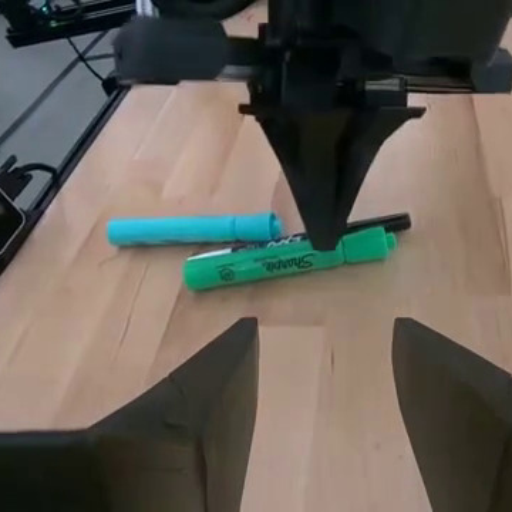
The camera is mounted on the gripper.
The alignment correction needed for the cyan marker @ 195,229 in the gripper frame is 2.7 inches left and 1.2 inches down.
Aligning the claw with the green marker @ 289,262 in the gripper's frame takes 0.4 inches left and 1.5 inches down.
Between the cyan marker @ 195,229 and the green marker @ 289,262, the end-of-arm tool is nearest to the green marker.
